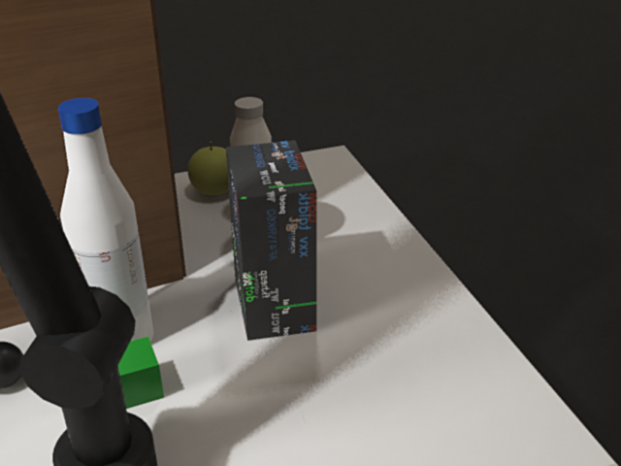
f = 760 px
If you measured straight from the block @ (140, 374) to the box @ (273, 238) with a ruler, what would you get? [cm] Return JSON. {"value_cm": 15.6}
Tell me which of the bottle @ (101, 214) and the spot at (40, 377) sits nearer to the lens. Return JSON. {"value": "spot at (40, 377)"}
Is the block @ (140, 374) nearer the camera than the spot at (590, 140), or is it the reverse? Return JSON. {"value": "block @ (140, 374)"}
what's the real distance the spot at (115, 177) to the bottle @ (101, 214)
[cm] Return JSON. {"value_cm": 3.3}
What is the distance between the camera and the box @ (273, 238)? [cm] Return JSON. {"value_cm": 63.8}
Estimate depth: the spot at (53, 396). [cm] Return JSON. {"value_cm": 48.3}
